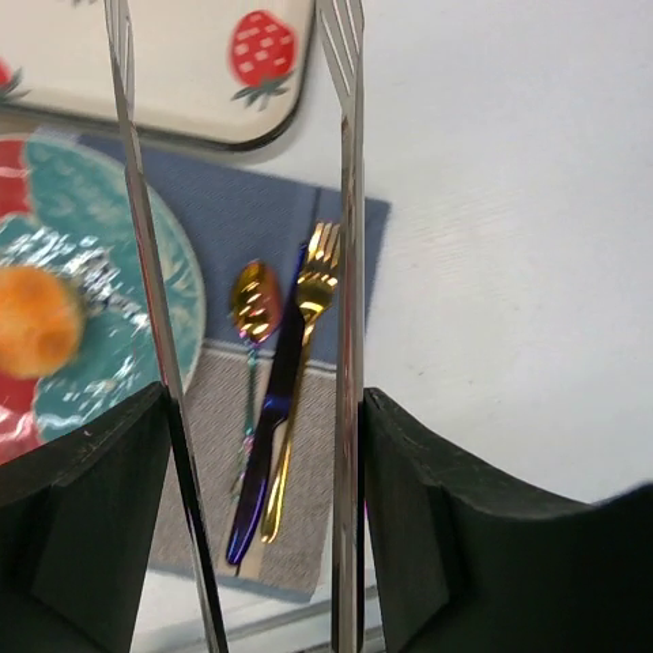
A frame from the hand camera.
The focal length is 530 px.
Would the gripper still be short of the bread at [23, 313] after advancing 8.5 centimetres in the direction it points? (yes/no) Yes
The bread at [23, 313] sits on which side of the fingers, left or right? Left
